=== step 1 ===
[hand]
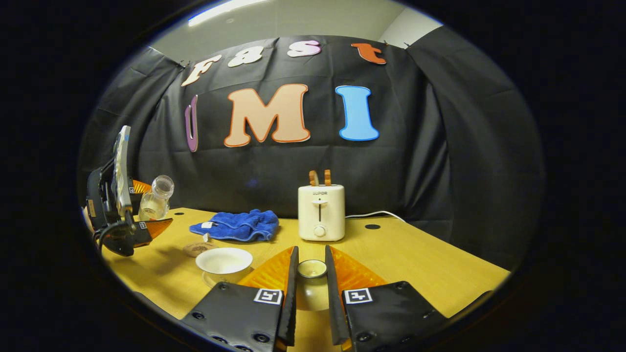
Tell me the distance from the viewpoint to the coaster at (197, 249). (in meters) 0.268 metres
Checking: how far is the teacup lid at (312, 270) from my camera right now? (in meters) 0.107 metres
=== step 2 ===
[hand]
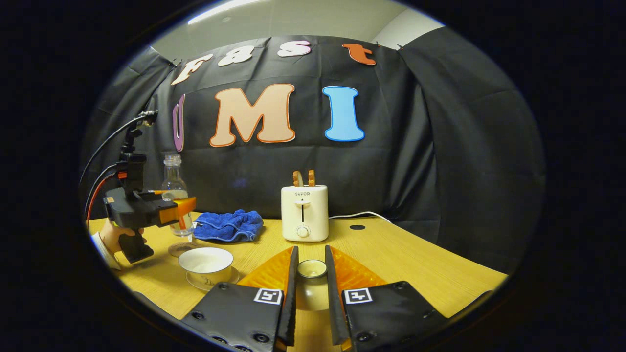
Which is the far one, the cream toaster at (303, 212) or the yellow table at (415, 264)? the cream toaster
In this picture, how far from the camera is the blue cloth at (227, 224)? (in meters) 0.394 metres
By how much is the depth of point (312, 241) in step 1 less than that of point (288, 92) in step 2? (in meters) 0.187 metres
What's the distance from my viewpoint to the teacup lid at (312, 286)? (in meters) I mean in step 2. 0.090 metres
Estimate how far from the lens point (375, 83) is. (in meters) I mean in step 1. 0.599 metres
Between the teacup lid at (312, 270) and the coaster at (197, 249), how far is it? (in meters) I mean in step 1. 0.340 metres
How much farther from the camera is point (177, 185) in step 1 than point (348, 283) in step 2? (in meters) 0.573 metres
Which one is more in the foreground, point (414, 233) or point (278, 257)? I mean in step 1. point (278, 257)
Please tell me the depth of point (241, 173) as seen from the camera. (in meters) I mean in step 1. 0.659 metres
